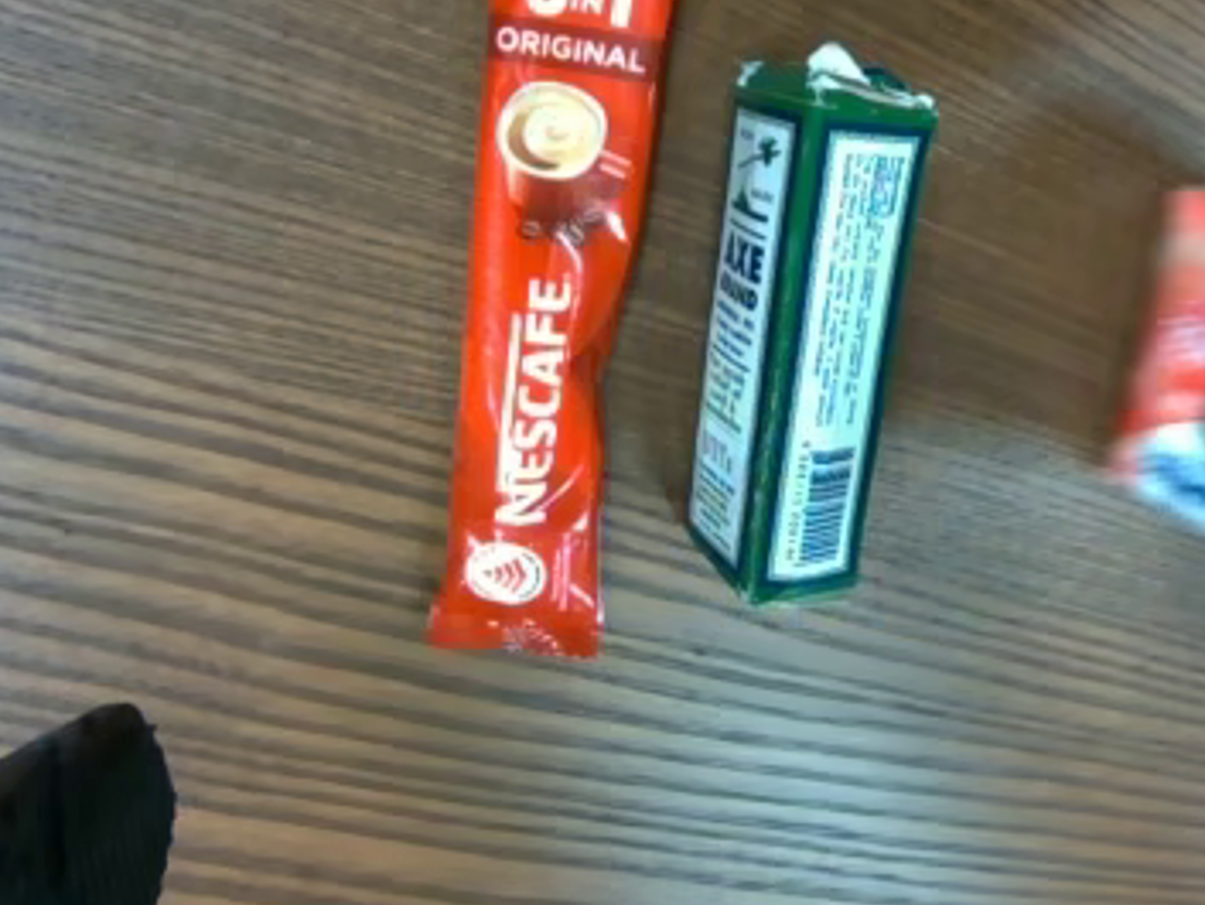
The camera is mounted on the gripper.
- If a curtain were drawn across the photo starting from the right edge, would the barcode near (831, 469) be hidden before the centre is?
[A] yes [B] no
- A
- Suppose two copies of the barcode slid sideways at the same speed in opposite directions. Which way, right or left, is the one that exits the photo first going?
[A] left [B] right
- B
